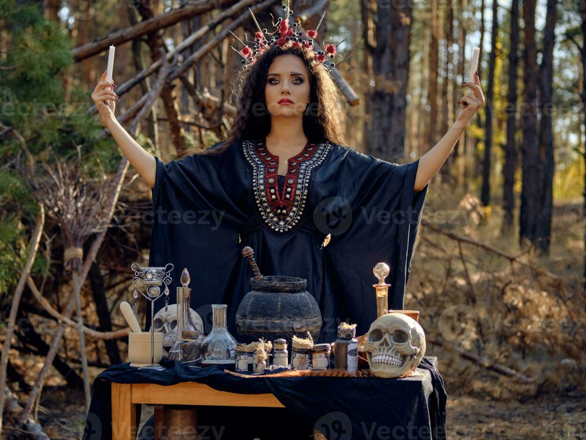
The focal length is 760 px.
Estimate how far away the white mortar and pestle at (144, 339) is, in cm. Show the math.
Edge pixels: (128, 302), (138, 367)
Actual size ≈ 27.2 cm
Size in pixels = √((138 - 128)² + (367 - 302)²) = 66 px
Depth = focal length × actual size / size in pixels = 760 × 27.2 / 66 = 313.2 cm
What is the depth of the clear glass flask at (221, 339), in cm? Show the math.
Edge pixels: (220, 304), (218, 365)
Actual size ≈ 25.1 cm
Size in pixels = √((220 - 218)² + (365 - 304)²) = 61 px
Depth = focal length × actual size / size in pixels = 760 × 25.1 / 61 = 312.7 cm
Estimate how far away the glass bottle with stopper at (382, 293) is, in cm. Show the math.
Edge pixels: (380, 262), (381, 316)
Actual size ≈ 22.5 cm
Size in pixels = √((381 - 380)² + (316 - 262)²) = 54 px
Depth = focal length × actual size / size in pixels = 760 × 22.5 / 54 = 316.7 cm
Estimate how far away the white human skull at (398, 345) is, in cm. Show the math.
Edge pixels: (395, 312), (395, 378)
Actual size ≈ 24.5 cm
Size in pixels = 378 - 312 = 66 px
Depth = focal length × actual size / size in pixels = 760 × 24.5 / 66 = 282.1 cm
